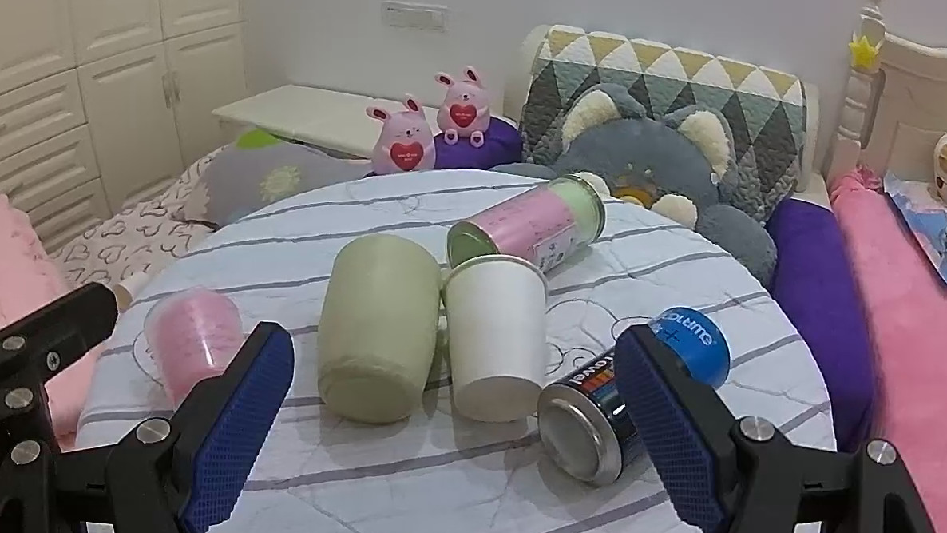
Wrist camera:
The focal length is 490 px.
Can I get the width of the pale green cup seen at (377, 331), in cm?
7.1 cm
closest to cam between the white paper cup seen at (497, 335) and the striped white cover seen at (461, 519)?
the striped white cover
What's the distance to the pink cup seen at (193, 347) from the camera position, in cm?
24.5 cm
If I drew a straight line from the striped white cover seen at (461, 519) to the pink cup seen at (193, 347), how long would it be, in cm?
17.3 cm
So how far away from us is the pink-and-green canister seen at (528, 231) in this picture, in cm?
36.3 cm
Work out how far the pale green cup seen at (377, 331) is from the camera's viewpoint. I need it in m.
0.261 m
